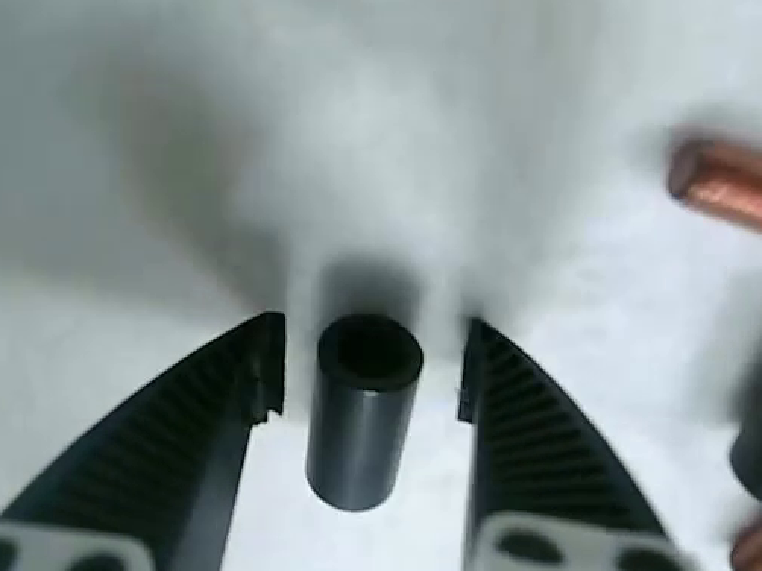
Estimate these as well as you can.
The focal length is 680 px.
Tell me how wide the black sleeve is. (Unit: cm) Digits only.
1.9

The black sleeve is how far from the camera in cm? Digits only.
12.1

